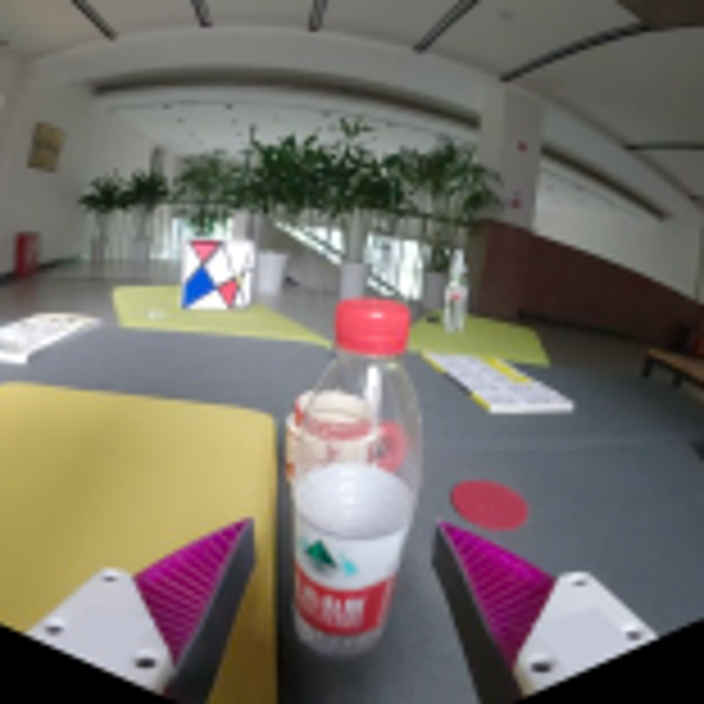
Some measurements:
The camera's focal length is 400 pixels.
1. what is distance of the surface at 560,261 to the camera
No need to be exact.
16 ft
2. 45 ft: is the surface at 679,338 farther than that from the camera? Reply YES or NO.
NO
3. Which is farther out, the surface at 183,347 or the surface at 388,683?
The surface at 183,347
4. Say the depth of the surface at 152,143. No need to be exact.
25 ft
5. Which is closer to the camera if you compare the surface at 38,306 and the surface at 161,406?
The surface at 161,406
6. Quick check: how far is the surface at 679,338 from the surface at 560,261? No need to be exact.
12 ft
